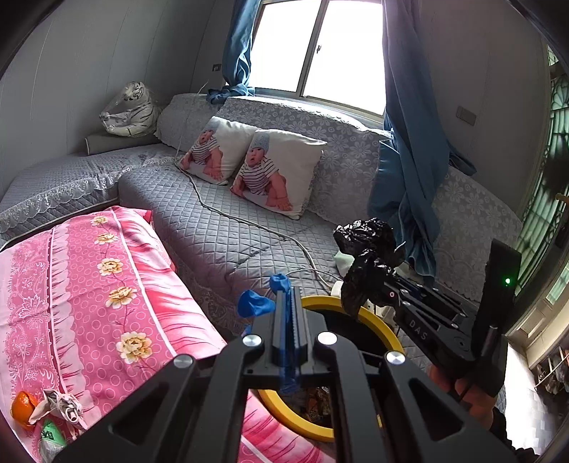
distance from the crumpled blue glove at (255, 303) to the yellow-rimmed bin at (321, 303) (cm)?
Straight line: 29.2 centimeters.

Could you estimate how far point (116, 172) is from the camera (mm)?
983 millimeters, roughly.

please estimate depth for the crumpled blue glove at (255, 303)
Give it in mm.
Its depth is about 132 millimeters.

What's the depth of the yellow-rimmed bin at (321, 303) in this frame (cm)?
About 39.6 centimeters from the camera.

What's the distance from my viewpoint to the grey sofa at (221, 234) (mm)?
It's about 684 millimeters away.

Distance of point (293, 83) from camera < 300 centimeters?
Yep

